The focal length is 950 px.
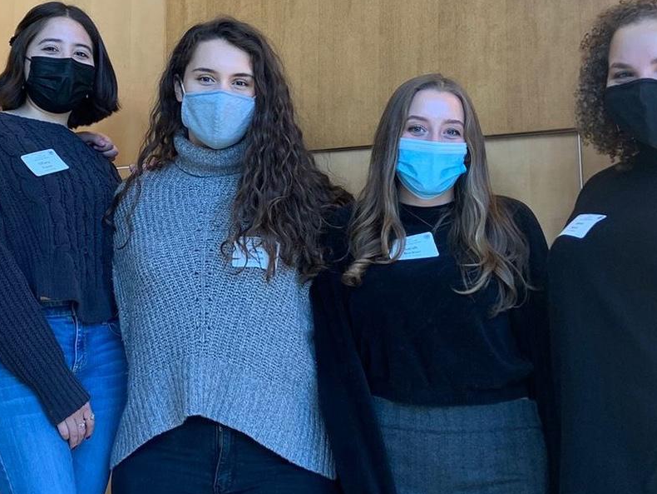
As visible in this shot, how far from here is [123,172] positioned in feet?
8.69

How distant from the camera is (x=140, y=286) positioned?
183cm

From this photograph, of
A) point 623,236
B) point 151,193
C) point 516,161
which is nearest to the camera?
point 623,236

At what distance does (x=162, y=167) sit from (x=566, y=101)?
3.11 ft

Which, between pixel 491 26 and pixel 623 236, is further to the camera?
pixel 491 26

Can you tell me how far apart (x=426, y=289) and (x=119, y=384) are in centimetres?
63

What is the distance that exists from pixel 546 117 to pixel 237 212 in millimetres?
824

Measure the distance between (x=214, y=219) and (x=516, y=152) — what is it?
80 centimetres

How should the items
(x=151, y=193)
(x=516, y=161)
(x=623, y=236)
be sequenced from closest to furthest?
(x=623, y=236) → (x=151, y=193) → (x=516, y=161)

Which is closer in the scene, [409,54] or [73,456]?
[73,456]

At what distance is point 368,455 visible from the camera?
5.62 ft

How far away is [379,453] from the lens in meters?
1.72

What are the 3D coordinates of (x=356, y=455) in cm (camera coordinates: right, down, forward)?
(5, 38, 171)

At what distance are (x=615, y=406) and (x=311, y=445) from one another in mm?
541

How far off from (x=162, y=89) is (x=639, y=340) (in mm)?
1087

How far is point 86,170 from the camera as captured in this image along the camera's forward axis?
6.52ft

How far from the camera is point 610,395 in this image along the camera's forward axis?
5.17 feet

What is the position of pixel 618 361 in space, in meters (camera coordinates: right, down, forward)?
(0.48, 0.19, 1.58)

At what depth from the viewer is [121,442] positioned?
5.72ft

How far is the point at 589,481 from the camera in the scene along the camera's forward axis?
1.55 meters

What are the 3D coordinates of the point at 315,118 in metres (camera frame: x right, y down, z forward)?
(-0.03, -0.33, 2.45)

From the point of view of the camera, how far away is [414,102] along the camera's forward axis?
1936mm

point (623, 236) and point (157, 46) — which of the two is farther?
point (157, 46)
